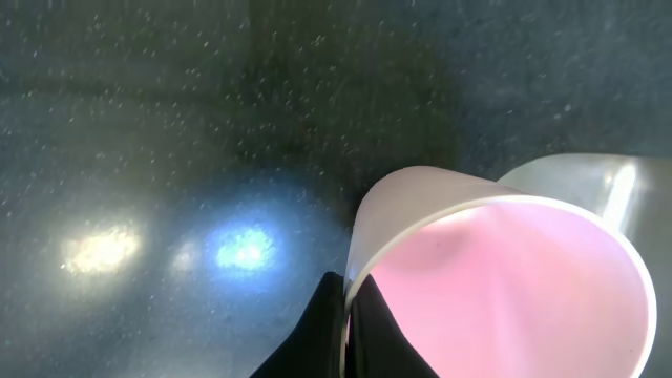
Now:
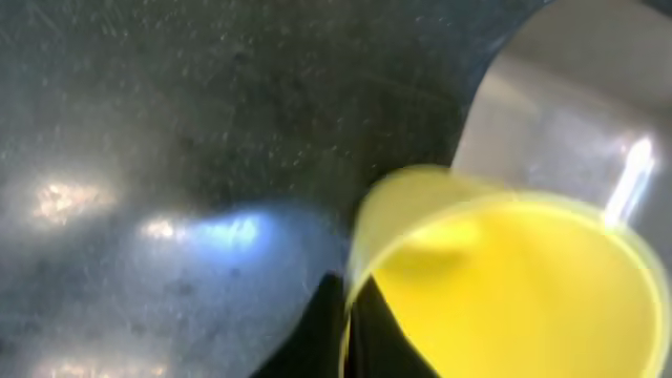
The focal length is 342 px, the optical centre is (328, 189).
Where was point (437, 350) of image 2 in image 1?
out of view
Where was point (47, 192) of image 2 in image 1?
out of view
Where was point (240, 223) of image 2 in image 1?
out of view
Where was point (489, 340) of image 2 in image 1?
out of view
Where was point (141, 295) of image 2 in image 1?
out of view
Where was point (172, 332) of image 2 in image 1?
out of view
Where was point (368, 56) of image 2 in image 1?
hidden
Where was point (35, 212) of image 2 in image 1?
out of view
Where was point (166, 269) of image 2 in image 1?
out of view
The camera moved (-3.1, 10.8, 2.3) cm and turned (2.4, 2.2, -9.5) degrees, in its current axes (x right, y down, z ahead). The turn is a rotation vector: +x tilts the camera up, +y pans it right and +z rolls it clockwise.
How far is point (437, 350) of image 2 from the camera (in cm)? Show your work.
In image 1: out of view, so can't triangulate
Depth ≈ 12.4 cm
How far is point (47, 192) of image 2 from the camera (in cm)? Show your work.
In image 1: out of view, so can't triangulate
Depth ≈ 12.2 cm
